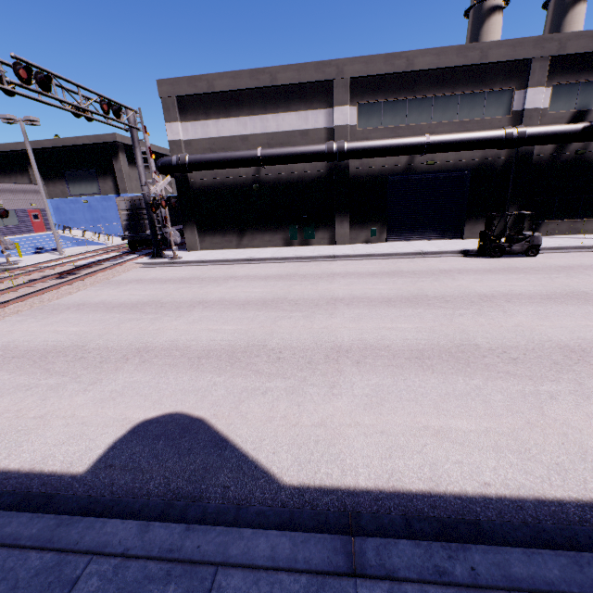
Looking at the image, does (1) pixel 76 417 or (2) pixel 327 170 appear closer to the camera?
(1) pixel 76 417

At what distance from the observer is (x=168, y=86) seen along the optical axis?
1881cm

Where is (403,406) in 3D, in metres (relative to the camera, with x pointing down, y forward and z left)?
(1.87, 5.04, -1.82)

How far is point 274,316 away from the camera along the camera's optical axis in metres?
9.34

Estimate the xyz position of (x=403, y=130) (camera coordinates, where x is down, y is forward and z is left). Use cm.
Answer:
(-1035, 1845, -666)

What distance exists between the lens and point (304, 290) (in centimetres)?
1184

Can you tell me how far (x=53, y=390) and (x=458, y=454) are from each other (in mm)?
7509

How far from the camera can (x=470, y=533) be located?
305cm

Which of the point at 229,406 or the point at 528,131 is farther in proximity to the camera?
the point at 528,131

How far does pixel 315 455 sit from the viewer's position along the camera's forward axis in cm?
418

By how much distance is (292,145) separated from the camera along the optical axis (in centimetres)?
1938

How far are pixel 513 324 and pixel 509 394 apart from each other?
3.43 metres

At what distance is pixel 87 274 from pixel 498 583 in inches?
737

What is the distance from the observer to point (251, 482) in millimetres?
3836

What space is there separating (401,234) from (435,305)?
12.4 meters

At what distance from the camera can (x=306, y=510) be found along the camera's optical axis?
337 centimetres

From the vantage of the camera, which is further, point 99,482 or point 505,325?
point 505,325

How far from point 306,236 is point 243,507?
18.7 meters

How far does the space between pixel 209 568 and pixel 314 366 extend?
3998mm

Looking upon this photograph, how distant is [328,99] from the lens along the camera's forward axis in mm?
18359

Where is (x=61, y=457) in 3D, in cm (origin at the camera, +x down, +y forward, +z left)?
(239, 441, 350)

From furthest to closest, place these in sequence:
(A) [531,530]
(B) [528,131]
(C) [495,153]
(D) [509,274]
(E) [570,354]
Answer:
(C) [495,153] → (B) [528,131] → (D) [509,274] → (E) [570,354] → (A) [531,530]

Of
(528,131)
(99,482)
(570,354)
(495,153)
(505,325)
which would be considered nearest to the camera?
(99,482)
